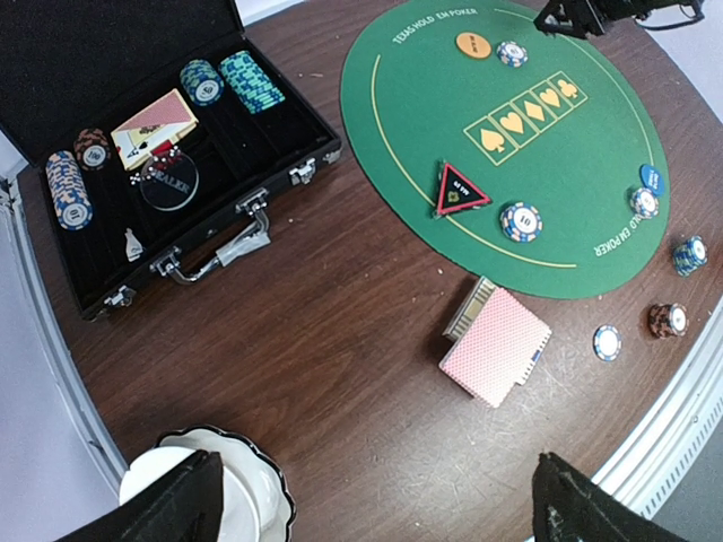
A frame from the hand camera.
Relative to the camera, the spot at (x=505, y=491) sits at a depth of 32.3 cm.
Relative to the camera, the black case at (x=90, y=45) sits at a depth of 26.8 cm.
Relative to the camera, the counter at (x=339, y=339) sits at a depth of 34.1 cm.
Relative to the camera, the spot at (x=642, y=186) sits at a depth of 42.0 cm.
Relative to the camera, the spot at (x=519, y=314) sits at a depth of 32.5 cm.
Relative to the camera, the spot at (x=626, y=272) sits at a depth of 38.7 cm.
